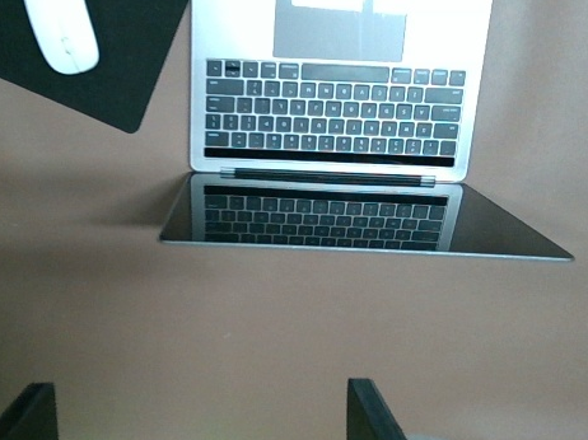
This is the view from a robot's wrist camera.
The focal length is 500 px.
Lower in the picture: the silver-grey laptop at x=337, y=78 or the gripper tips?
The gripper tips are lower in the picture.
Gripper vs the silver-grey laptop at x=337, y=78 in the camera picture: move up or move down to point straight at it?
Up, in the image.
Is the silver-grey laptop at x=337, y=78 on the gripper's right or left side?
The silver-grey laptop at x=337, y=78? right.
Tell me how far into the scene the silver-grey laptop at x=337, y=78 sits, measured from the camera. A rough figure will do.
Roughly 516 mm.
